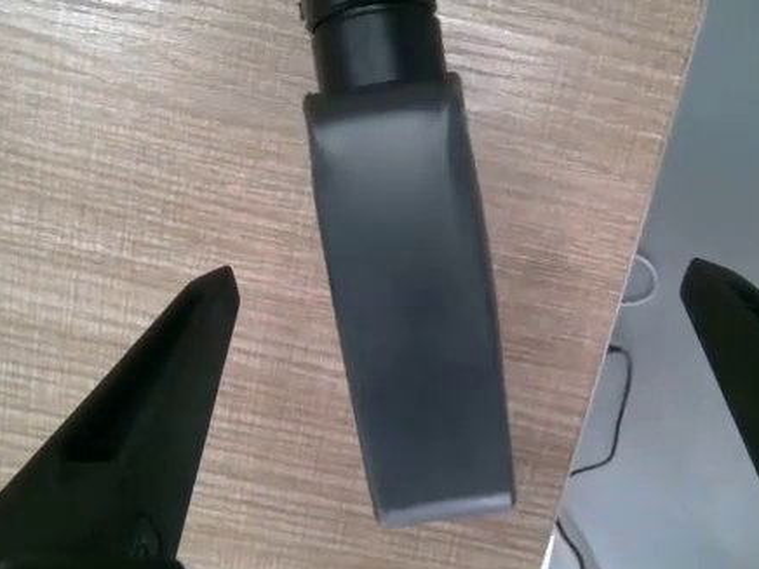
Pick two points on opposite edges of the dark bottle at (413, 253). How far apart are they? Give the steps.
Real size ≈ 3.5 cm
Endpoints: (327, 268), (488, 241)
Apparent size = √((488 - 327)² + (268 - 241)²) = 163 px
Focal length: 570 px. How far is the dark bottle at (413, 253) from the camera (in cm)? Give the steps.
Distance from the camera = focal length × real size / apparent size = 570 × 3.5 / 163 = 12.2 cm
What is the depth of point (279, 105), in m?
0.17
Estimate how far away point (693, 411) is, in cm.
106.9
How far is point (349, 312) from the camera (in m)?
0.12
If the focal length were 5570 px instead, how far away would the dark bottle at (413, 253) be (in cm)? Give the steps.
Distance from the camera = focal length × real size / apparent size = 5570 × 3.5 / 163 = 119.6 cm
